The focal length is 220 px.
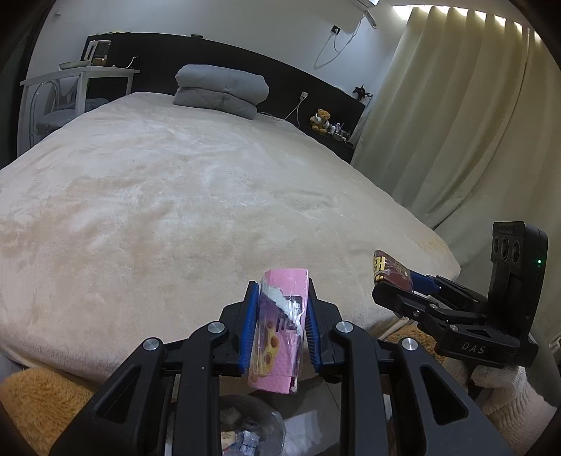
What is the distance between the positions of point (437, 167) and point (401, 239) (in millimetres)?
1072

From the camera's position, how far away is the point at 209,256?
0.821ft

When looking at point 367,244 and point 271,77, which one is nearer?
point 367,244

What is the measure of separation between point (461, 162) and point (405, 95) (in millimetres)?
971

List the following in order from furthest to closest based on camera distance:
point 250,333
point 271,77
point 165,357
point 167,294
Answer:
1. point 271,77
2. point 167,294
3. point 250,333
4. point 165,357

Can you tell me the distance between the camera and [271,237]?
1.040ft

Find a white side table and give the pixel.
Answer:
(81, 75)

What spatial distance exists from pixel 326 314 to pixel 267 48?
7.281 ft

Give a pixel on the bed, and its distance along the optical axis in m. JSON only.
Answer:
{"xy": [175, 193], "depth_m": 0.318}

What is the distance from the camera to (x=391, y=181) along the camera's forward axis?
168.3 centimetres

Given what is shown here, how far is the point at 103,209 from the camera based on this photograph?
0.692 ft

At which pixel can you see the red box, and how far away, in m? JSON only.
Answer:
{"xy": [389, 270], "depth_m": 0.163}

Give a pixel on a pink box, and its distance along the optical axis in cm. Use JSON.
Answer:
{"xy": [281, 333], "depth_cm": 9.3}

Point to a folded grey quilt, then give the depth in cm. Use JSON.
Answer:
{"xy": [221, 89], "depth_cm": 121.2}

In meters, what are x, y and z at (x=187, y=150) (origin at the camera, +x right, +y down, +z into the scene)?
(-0.230, -0.204, 0.466)

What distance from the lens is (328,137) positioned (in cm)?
201.6

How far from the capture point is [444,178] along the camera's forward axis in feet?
3.535

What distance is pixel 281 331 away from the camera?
0.093 meters

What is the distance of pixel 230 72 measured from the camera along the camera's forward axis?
1201 mm

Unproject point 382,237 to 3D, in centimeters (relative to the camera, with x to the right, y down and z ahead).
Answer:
(24.4, 0.8, 48.5)

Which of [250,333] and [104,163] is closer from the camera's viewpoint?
[250,333]

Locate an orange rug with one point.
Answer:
(39, 403)

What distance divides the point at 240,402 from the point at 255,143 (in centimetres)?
80.8
